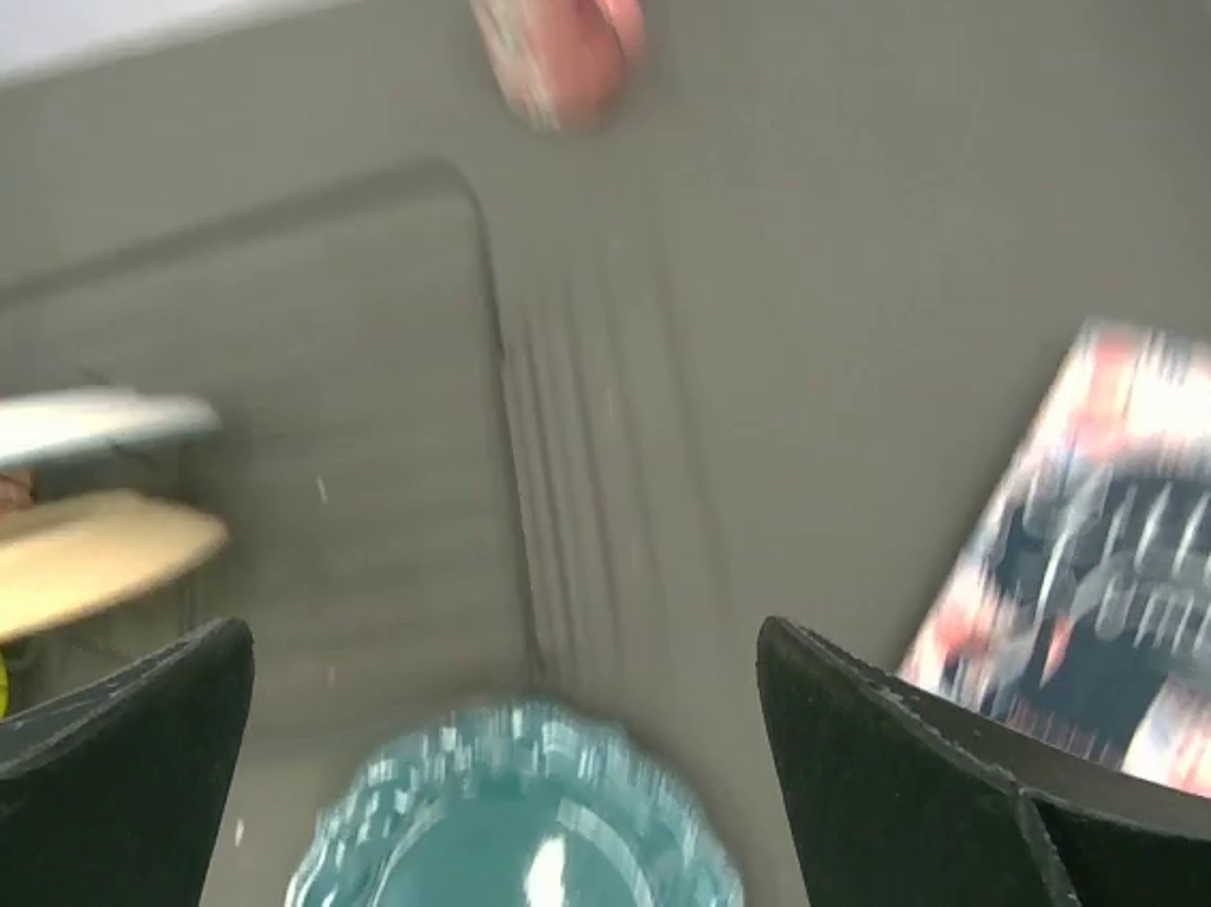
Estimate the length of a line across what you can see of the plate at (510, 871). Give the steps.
True size ~ 19.0 cm
Edge pixels: (302, 864), (728, 864)
Apparent size = 728 - 302 = 426 px
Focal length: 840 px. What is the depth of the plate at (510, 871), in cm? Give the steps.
Depth = focal length * true size / apparent size = 840 * 19.0 / 426 = 37.5 cm
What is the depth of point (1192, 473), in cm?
33.9
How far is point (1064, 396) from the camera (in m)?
0.369
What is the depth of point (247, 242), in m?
0.536
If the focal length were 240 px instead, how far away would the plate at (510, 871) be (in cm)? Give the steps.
Depth = focal length * true size / apparent size = 240 * 19.0 / 426 = 10.7 cm
